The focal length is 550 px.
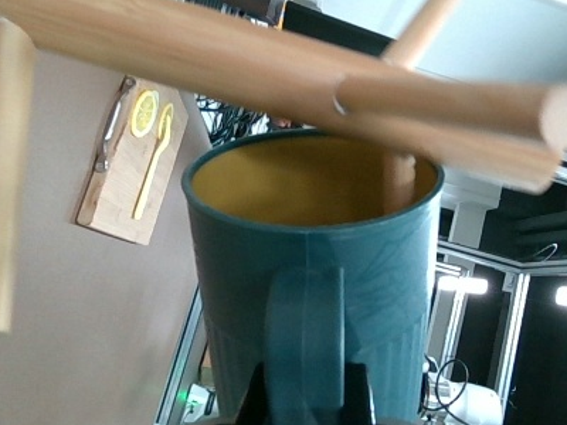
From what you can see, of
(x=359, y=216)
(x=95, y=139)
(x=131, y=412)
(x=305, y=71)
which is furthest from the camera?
(x=131, y=412)

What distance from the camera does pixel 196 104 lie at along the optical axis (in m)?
1.089

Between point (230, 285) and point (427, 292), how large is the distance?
0.184ft

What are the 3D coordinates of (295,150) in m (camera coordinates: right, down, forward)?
(0.004, -0.021, 0.187)

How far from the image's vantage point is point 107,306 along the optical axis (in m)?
0.896

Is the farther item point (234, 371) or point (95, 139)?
point (95, 139)

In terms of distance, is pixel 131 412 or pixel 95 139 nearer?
pixel 95 139

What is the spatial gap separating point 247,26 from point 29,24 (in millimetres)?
58

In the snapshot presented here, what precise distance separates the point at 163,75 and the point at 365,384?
0.101m

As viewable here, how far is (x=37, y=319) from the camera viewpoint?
2.033ft

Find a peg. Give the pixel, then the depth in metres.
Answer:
[400, 131], 0.155 metres

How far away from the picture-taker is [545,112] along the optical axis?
12.1 centimetres

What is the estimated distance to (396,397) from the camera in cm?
15.8

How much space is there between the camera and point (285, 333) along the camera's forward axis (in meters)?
0.120

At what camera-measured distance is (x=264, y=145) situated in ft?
0.601

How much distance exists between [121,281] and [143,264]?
13.7cm

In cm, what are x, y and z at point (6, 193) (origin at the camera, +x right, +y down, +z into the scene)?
(-6.7, -0.5, 14.0)

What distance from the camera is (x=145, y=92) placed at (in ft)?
2.261
